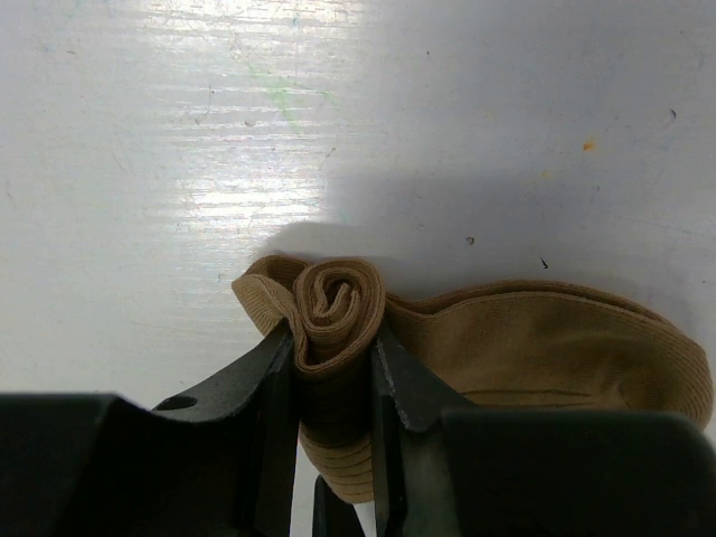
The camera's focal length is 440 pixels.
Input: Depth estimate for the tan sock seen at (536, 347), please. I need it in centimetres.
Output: 14.7
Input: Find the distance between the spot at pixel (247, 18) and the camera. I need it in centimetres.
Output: 11.9
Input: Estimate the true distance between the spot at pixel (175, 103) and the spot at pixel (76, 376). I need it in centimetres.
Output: 13.3
